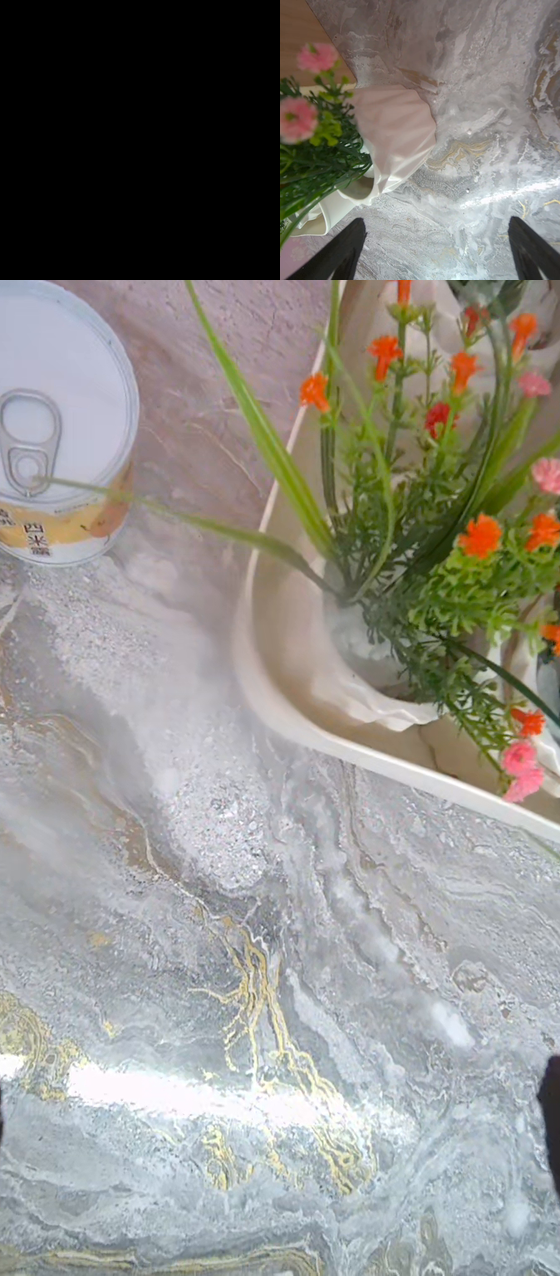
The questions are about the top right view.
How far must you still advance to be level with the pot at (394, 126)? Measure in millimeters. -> About 46 millimeters
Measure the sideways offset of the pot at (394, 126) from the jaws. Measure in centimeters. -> 3.0 centimeters to the left
